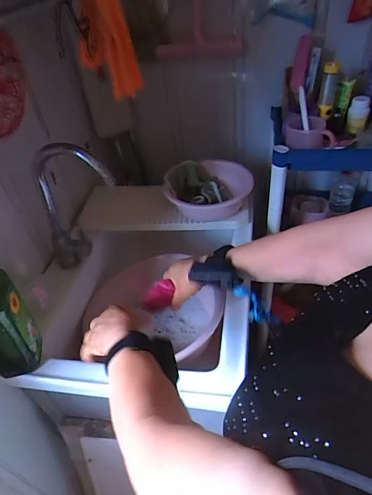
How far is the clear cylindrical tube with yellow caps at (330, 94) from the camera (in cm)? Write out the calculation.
Edge pixels: (333, 61), (323, 118)
Real size: about 14.3 cm
Apparent size = sqrt((333 - 323)^2 + (118 - 61)^2) = 58 px
Focal length: about 350 px
Depth = focal length * real size / apparent size = 350 * 14.3 / 58 = 86.3 cm
